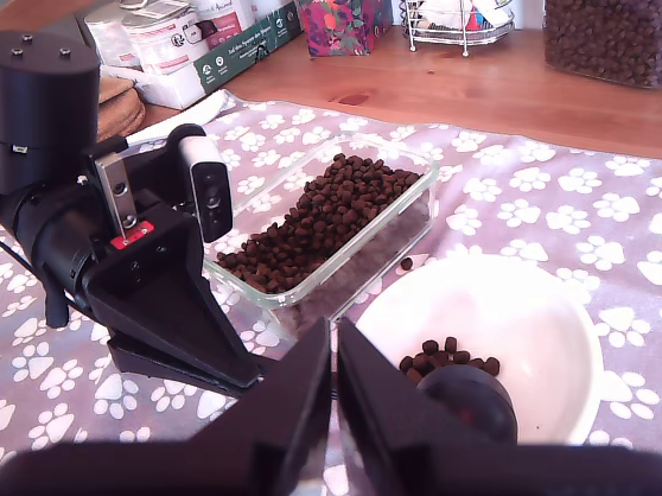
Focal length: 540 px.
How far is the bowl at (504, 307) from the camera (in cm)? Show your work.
Actual size ≈ 11.8 cm
Edge pixels: (404, 277), (598, 397)
Size in the image = sqrt((598 - 404)^2 + (397 - 277)^2) = 228 px
Depth = focal length * actual size / size in the image = 540 * 11.8 / 228 = 27.9 cm
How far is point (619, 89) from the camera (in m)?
0.559
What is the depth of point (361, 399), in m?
0.091
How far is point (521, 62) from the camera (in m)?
0.650
